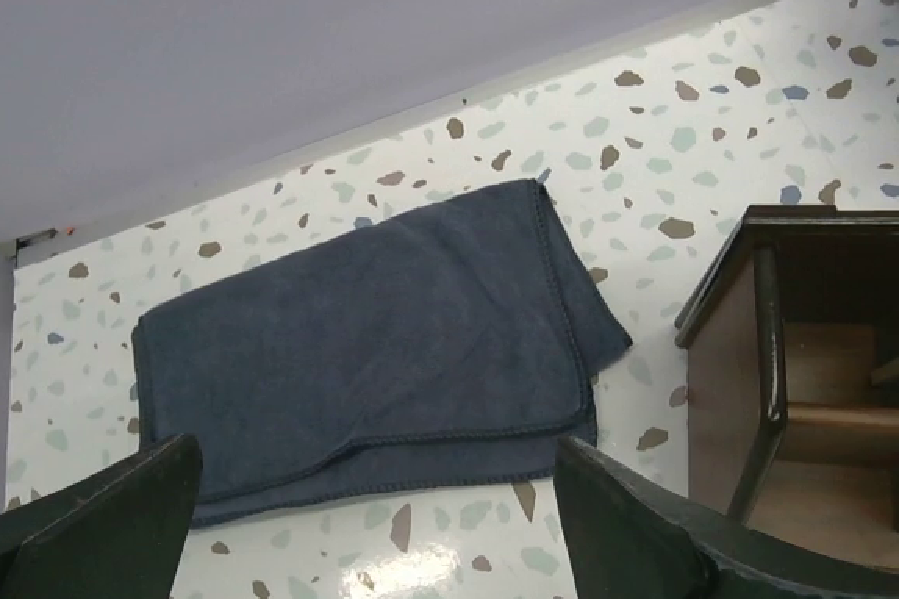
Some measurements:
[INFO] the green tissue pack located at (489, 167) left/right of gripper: Green tissue pack not visible
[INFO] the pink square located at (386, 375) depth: Can't see any pink square
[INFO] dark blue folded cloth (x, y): (368, 358)
